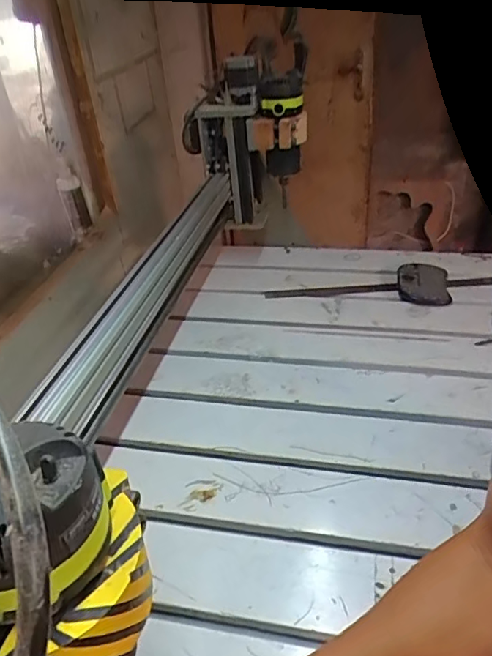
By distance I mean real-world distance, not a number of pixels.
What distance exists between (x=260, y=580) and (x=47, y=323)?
2.120 ft

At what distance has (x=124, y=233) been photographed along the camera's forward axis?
135.4 centimetres

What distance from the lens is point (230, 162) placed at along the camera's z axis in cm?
92.5

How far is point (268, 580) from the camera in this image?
1.740 ft

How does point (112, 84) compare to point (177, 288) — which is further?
point (112, 84)

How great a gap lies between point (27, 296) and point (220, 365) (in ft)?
1.37

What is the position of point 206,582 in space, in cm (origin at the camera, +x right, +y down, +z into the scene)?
(-4.1, 26.4, 53.5)

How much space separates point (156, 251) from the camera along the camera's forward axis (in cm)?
68.7

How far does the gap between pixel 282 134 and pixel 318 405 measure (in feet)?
1.51

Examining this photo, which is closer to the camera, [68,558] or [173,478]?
[68,558]

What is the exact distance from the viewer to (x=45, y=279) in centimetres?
105.8

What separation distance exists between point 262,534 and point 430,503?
196 millimetres

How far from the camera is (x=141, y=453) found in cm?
68.3

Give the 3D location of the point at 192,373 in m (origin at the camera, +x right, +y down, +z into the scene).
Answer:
(-0.084, 0.072, 0.812)

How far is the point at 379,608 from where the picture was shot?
0.40 m

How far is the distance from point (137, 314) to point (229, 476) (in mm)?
232

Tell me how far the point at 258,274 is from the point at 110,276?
0.38 m

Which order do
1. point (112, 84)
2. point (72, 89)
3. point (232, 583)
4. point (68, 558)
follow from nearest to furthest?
point (68, 558) < point (232, 583) < point (72, 89) < point (112, 84)

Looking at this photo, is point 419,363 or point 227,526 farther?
point 419,363

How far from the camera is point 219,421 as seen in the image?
0.74 meters

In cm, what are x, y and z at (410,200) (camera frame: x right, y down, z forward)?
(72.3, -55.9, 226.7)

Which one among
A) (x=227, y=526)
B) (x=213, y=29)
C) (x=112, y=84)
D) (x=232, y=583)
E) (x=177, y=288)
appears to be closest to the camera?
(x=232, y=583)

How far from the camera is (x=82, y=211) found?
124.2 centimetres
